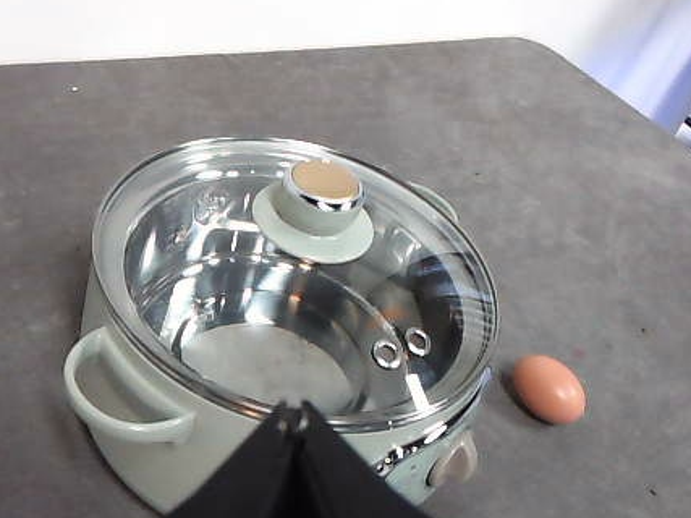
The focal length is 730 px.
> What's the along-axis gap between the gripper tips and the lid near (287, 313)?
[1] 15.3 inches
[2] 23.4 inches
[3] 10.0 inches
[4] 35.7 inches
[1] 15.3 inches
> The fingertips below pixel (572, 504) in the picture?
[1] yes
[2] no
[2] no
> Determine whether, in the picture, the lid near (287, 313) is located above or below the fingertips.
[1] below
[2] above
[2] above
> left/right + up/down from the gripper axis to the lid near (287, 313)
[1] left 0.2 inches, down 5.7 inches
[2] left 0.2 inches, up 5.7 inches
[1] left 0.2 inches, down 5.7 inches
